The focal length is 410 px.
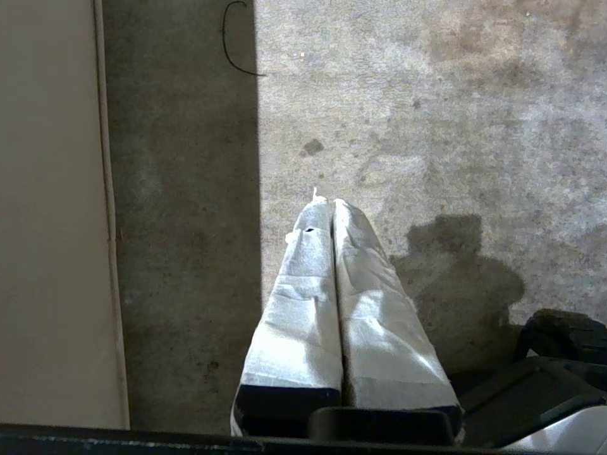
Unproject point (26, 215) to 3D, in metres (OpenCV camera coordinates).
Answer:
(-0.171, -0.008, 0.246)

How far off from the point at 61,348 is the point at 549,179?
56.4 cm

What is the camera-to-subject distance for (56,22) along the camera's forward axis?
0.283 meters

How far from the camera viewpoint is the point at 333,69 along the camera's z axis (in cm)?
51.1

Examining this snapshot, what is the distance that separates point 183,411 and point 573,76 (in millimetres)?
680

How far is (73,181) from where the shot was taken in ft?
1.000

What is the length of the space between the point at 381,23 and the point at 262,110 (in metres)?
0.179

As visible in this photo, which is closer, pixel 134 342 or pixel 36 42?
pixel 36 42

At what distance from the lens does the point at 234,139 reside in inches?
20.57

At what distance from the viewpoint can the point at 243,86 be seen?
514 mm

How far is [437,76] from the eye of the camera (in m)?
0.512

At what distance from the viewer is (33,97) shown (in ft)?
0.835

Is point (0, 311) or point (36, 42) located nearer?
point (0, 311)

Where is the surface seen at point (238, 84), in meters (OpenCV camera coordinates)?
(-0.083, -0.179, 0.514)

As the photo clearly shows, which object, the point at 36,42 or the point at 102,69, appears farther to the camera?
the point at 102,69

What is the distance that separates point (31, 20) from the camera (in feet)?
0.830

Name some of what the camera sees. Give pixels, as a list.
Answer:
- thin black cable [224,45]

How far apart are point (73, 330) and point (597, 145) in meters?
0.614
